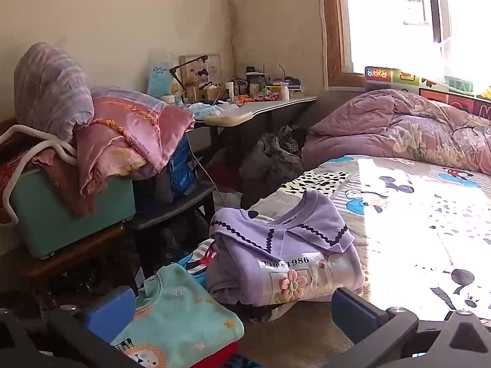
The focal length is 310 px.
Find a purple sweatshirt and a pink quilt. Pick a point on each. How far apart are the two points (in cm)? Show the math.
Purple sweatshirt: pixel (304, 255), depth ≈ 46.3 cm
Pink quilt: pixel (388, 123), depth ≈ 134.8 cm
Gap across the image ≈ 85.0 cm
Depth gap = 134.8 − 46.3 = 88.5 cm
Straight-line distance = √(gap across the image² + depth gap²) = √(85.0² + 88.5²) = 122.7 cm
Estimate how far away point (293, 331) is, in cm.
46.9
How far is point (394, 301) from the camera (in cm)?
50.0
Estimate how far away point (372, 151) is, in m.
1.314
